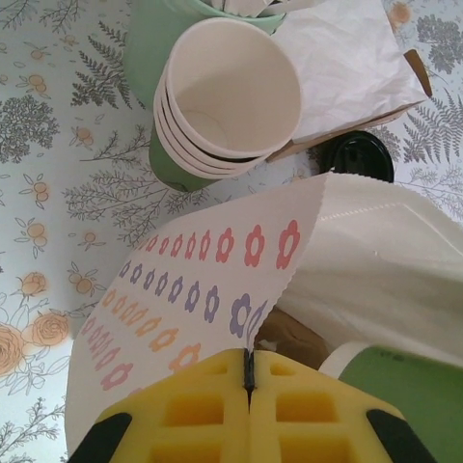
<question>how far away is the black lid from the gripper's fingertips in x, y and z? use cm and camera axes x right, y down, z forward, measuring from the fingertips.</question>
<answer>[13.0, -12.5, 33.2]</answer>
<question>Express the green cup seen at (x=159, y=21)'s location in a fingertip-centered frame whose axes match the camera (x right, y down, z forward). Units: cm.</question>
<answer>[-5.8, -17.9, 16.2]</answer>
